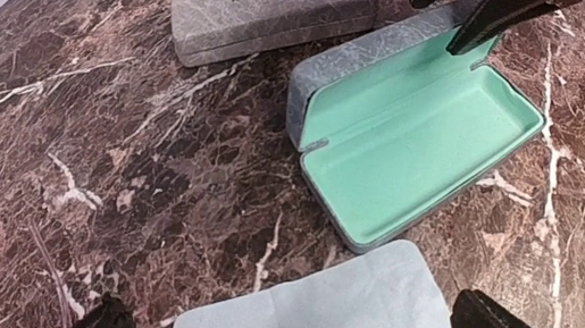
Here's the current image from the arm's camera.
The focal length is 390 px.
Distance from the jaw tips to the grey case seen at (242, 16) along the approach axis?
21.7 centimetres or so.
Does the end effector need a leftward or rightward shift to align with the grey case seen at (242, 16)?
I'm going with left.
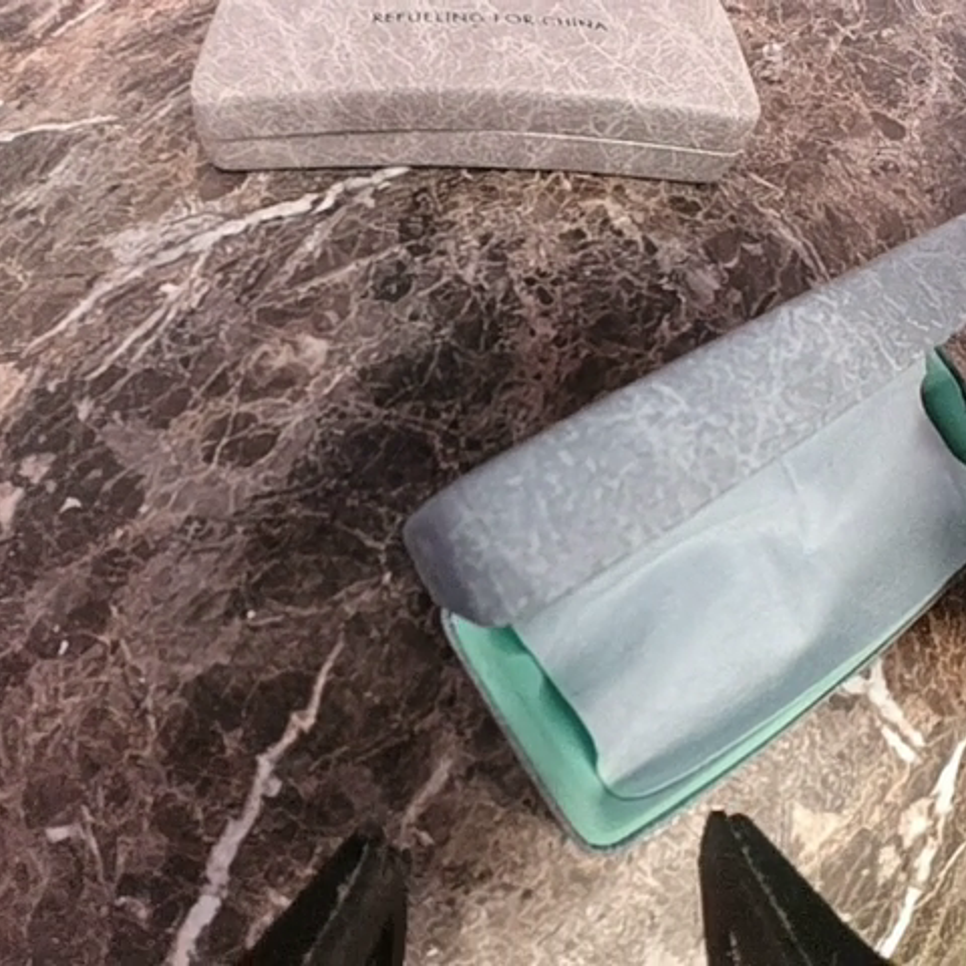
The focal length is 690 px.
Distance from the jaw tips to the lid seen at (651, 71) along the approach axis?
13.6 centimetres or so.
Does the end effector need a leftward or rightward shift to align with the lid seen at (651, 71)?
I'm going with right.
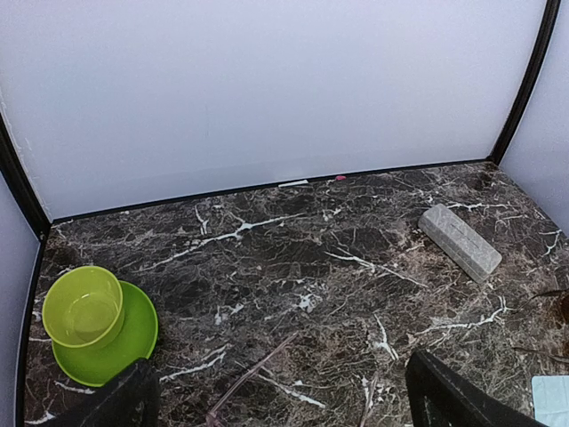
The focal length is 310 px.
Distance from the jaw tips to the lime green bowl seen at (82, 311) along the approach axis?
18.5 centimetres or so.
Does the end effector need a leftward or rightward shift to align with the lime green bowl seen at (82, 311)?
I'm going with left.
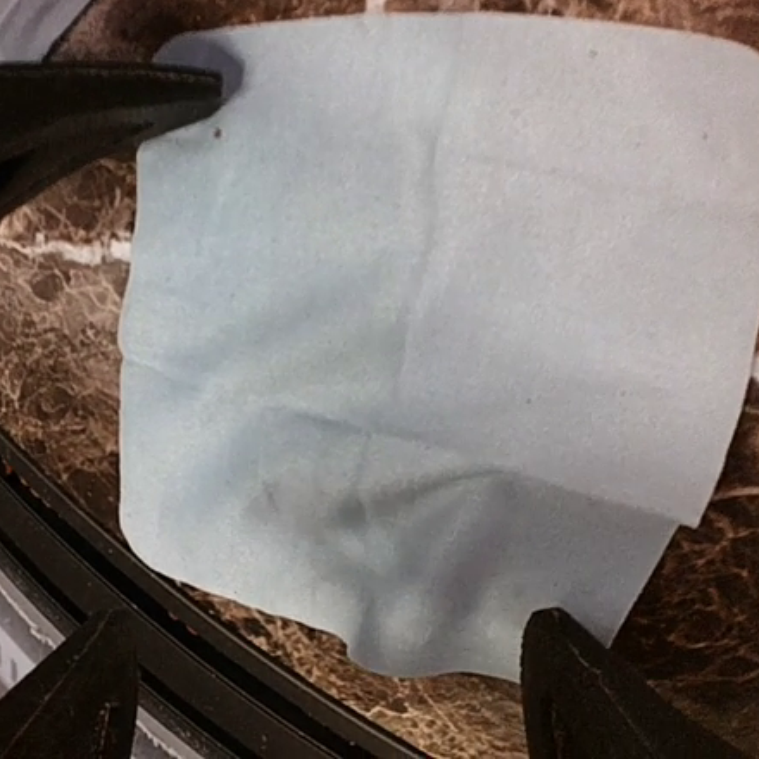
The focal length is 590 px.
Distance from the jaw tips to the cloth seen at (449, 280) along the approach axis?
3.7 centimetres or so.
Does the end effector need a leftward or rightward shift to align with the cloth seen at (449, 280)?
I'm going with right.
